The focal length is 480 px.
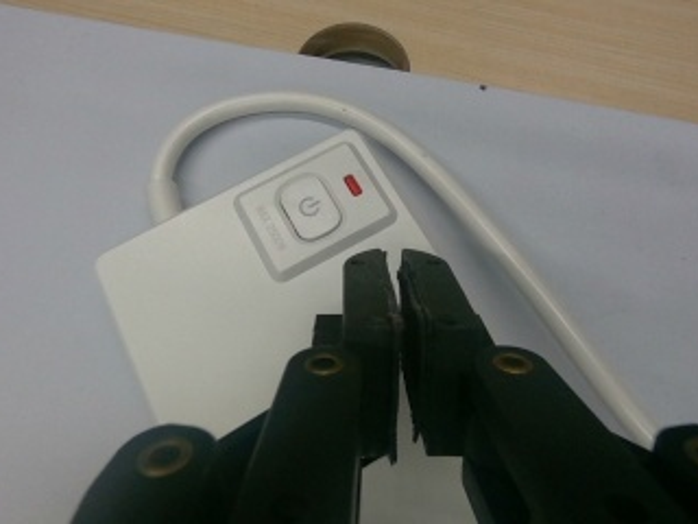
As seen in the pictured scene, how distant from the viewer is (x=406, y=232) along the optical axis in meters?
0.129

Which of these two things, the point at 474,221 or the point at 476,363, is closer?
the point at 476,363

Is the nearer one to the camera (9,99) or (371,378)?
(371,378)

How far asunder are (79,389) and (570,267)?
15.8 centimetres

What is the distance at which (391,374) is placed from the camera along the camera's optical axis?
0.250 feet

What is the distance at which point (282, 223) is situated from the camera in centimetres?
13.0

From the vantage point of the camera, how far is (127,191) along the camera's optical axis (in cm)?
16.4

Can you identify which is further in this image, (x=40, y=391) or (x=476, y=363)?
(x=40, y=391)

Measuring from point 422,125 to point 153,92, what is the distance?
3.93 inches

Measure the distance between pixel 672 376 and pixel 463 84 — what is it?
0.386ft

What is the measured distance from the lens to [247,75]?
17.6cm

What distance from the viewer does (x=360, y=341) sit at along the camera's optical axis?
0.076 meters

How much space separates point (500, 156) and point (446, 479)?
0.348 feet

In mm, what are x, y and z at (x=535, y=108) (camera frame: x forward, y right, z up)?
(168, 67, 55)

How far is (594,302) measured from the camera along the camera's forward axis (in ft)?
0.485

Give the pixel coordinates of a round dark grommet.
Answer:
[352,42]

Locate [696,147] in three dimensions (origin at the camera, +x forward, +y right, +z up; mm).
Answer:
(162, 120, 40)

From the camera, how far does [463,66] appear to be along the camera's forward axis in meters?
0.202
